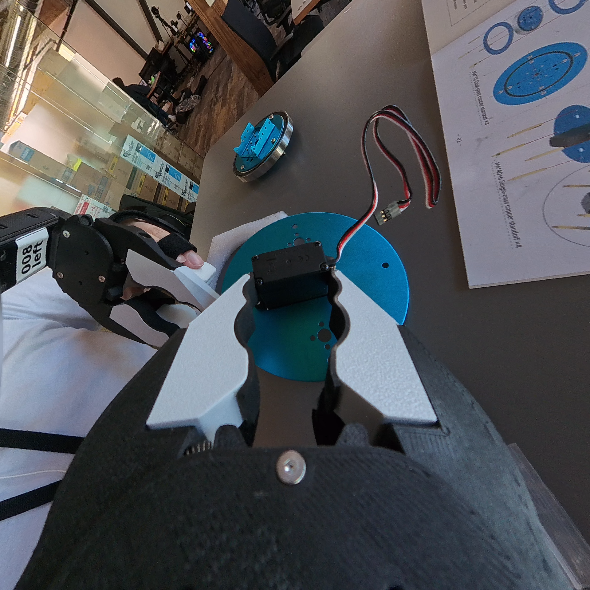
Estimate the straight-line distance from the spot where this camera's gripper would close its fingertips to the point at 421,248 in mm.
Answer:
83

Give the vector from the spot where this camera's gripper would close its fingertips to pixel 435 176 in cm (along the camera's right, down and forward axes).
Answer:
(9.5, -6.5, 1.1)

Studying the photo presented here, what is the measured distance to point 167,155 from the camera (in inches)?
126.78

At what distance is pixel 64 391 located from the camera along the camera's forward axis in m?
0.26

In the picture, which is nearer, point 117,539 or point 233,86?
point 117,539

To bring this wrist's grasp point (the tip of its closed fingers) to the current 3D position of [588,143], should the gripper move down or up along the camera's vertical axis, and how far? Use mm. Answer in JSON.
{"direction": "up", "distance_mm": 61}

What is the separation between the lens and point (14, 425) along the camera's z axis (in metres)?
0.22

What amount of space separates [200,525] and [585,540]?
0.13 meters

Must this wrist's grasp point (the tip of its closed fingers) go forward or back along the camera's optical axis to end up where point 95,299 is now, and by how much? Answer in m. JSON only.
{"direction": "forward", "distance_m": 0.060}

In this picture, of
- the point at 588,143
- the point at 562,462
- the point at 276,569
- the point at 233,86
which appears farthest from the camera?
the point at 233,86

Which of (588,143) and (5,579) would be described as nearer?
(588,143)

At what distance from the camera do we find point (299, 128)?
0.29 metres

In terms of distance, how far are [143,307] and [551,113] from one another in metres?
0.31

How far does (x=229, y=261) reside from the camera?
292mm

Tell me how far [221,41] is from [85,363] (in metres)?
3.52

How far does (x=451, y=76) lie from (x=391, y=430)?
249 mm

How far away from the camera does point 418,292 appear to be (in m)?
0.15

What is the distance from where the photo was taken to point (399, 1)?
25.6 centimetres

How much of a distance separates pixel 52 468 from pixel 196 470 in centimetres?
29.7

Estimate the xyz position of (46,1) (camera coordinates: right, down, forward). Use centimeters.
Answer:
(-489.2, -578.9, 488.0)

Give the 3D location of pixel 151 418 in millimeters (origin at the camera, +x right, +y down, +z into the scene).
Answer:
(-37, 32, 63)

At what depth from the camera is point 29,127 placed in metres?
2.10

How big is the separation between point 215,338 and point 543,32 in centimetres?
26.2

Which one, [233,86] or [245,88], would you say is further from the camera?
[233,86]

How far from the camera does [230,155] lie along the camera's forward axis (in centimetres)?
39.4

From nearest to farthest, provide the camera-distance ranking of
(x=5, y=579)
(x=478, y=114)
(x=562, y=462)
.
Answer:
(x=562, y=462)
(x=478, y=114)
(x=5, y=579)

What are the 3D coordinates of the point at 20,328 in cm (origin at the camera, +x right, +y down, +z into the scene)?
(-29.1, 3.5, 26.2)
